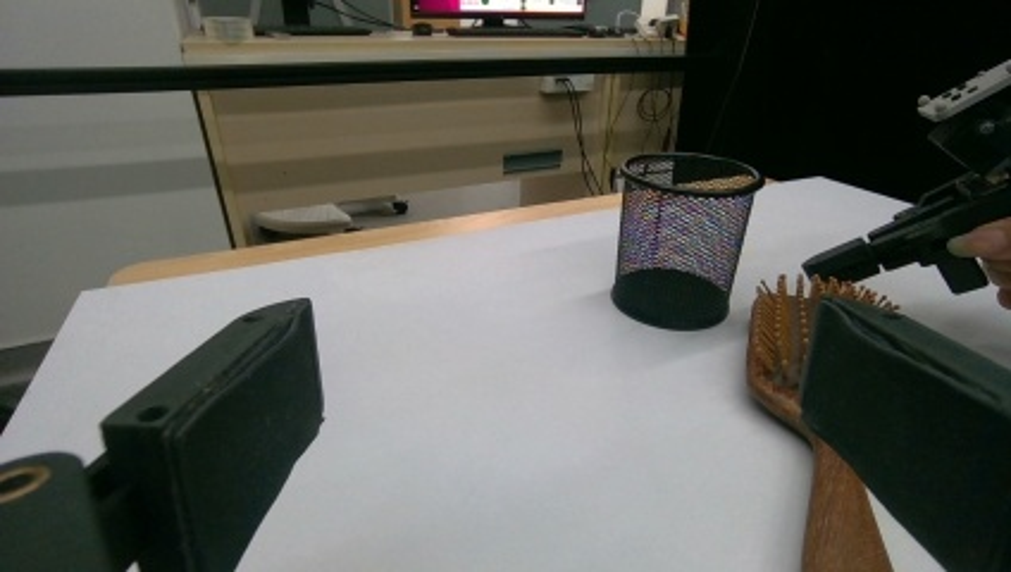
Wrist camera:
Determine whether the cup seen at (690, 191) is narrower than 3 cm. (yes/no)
no
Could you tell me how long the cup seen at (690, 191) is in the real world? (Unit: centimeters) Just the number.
12
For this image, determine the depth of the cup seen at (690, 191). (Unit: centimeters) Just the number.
30
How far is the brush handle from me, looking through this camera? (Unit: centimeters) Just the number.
18
